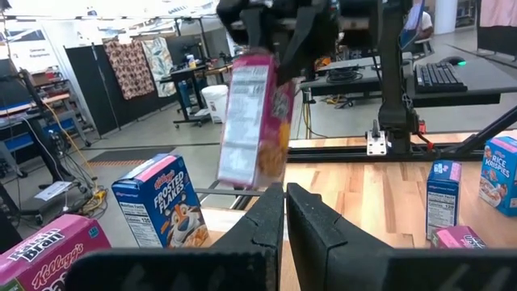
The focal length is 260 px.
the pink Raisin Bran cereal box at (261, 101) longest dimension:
4.8 in
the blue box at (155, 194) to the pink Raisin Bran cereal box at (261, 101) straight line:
5.8 in
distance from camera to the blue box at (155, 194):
10.7 in
